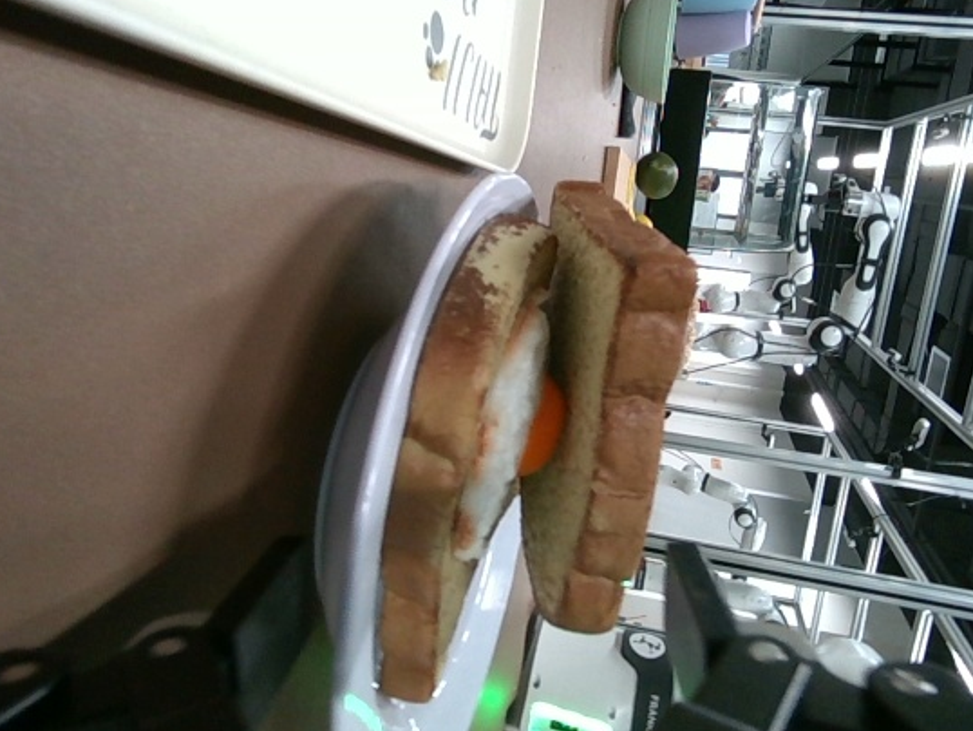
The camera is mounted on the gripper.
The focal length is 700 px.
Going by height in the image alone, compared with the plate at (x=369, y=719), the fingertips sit higher.
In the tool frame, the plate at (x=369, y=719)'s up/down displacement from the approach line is 3 centimetres down.
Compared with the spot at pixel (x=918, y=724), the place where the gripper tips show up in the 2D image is higher.
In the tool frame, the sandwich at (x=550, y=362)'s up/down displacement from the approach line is 4 centimetres up.
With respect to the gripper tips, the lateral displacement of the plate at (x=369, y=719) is 3 centimetres left.
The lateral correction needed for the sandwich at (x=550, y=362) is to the right.
